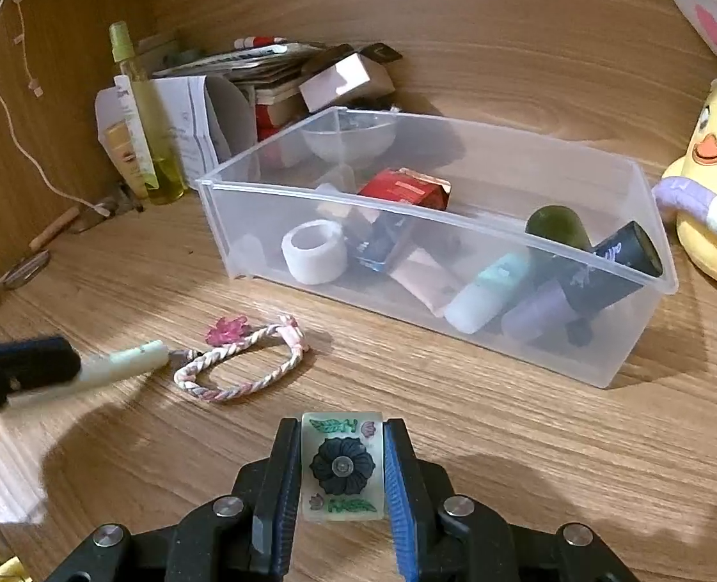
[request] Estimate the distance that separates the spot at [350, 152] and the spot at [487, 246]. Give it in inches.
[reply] 8.7 inches
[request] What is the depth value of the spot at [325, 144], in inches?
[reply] The depth is 12.7 inches.
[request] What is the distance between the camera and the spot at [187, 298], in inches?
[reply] Looks like 10.3 inches.
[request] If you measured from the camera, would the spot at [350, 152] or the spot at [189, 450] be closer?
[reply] The spot at [189, 450] is nearer.
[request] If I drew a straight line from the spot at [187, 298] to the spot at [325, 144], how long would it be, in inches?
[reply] approx 6.8 inches
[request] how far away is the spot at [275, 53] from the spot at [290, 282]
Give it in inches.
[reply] Around 9.3 inches.
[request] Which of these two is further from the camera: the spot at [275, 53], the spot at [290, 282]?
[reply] That's the spot at [275, 53].
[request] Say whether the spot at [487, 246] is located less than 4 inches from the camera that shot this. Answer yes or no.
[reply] No
